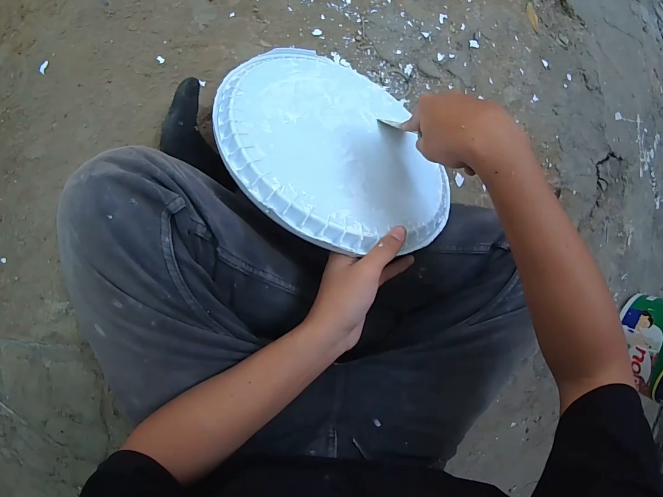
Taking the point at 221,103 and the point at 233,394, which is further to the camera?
the point at 221,103

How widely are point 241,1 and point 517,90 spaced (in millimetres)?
537

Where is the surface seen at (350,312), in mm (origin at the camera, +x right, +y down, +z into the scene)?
(16, 56, 314)

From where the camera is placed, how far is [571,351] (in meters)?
0.238

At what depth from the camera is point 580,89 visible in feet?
2.045

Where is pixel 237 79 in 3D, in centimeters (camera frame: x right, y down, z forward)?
(-10.9, -18.8, 36.7)

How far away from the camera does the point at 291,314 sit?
38.2 cm

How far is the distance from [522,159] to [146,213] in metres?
0.295

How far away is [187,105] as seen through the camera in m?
0.364

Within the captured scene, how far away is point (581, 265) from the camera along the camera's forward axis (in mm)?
231

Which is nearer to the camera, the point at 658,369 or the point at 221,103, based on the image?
the point at 221,103

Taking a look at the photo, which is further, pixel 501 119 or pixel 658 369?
pixel 658 369

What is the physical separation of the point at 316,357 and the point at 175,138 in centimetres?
27.6

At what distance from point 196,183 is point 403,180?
232mm

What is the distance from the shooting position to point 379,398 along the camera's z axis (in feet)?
1.196

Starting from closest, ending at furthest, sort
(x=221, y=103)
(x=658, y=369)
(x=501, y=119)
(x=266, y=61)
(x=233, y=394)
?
1. (x=501, y=119)
2. (x=233, y=394)
3. (x=221, y=103)
4. (x=266, y=61)
5. (x=658, y=369)

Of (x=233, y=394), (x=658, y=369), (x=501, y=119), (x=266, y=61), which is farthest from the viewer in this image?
(x=658, y=369)

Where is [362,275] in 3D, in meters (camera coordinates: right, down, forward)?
(0.027, 0.024, 0.316)

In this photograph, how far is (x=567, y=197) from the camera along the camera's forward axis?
2.053 feet

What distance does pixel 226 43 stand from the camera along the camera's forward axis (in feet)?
1.458

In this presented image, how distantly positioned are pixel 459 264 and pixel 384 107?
0.240 meters

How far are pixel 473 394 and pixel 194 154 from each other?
0.434m

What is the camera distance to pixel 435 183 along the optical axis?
439 millimetres
